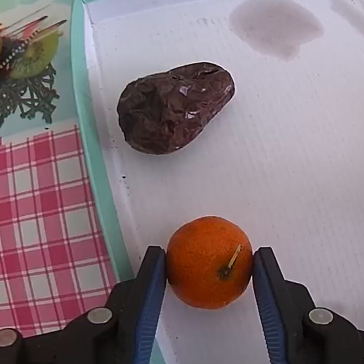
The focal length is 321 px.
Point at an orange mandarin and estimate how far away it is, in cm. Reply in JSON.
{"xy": [209, 261], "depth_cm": 10.9}
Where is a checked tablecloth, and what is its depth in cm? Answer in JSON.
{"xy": [17, 200], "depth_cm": 13.7}
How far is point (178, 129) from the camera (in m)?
0.123
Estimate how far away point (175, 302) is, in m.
0.131
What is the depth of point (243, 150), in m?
0.151
